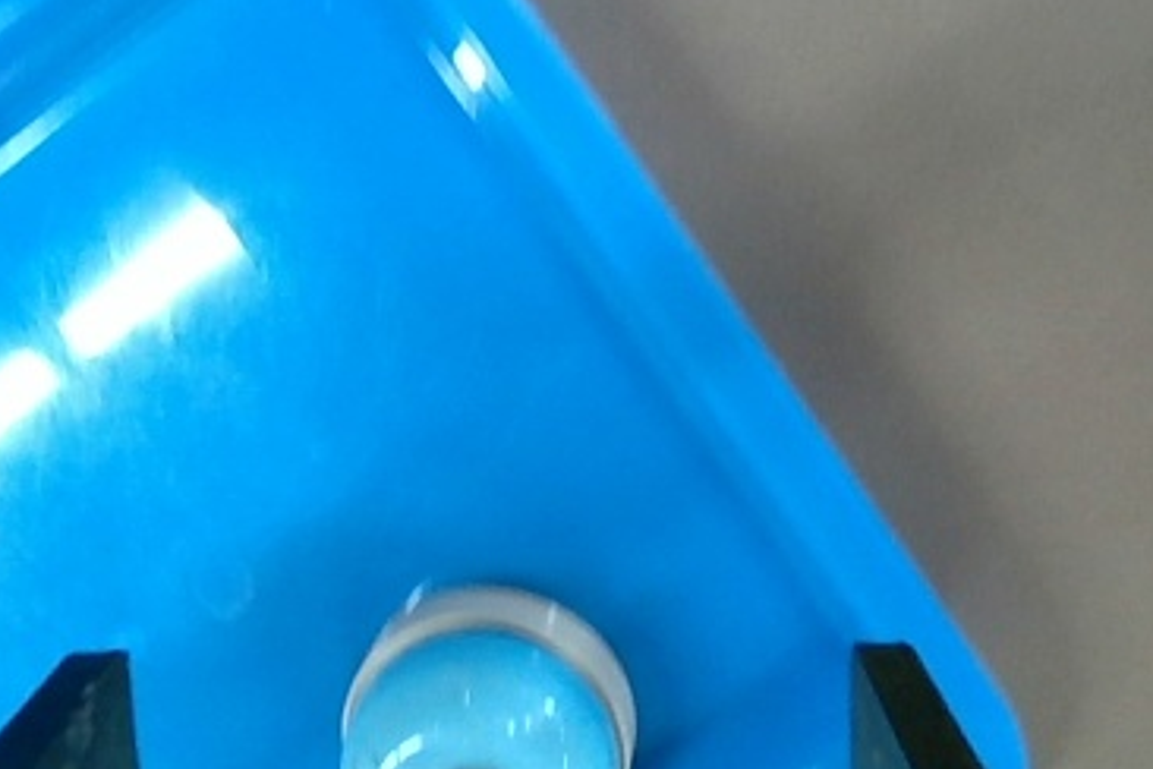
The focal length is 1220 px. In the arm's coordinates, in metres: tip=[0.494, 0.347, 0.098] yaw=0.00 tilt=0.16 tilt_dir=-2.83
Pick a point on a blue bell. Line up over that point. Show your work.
Blue bell: at (486, 757)
Where the gripper would land: (587, 425)
Error right in the image ≈ -0.017 m
Error up in the image ≈ -0.058 m
Image right, in the arm's axes = (cos(yaw), sin(yaw)) = (cos(0.00), sin(0.00)) = (1.000, 0.000)
Image up, in the arm's axes = (-sin(yaw), cos(yaw)) = (0.000, 1.000)
Move = error right × image right + error up × image up = -0.017 × (1.000, 0.000) + (-0.058) × (0.000, 1.000) = (-0.017, -0.058) m
Goal = tip + move = (0.494, 0.347) + (-0.017, -0.058) = (0.477, 0.289) m
Distance to move = √((-0.017)² + (-0.058)²) = 0.060 m
Lined up to begin with (within 0.02 m)? 0.060 ≥ 0.02, so no
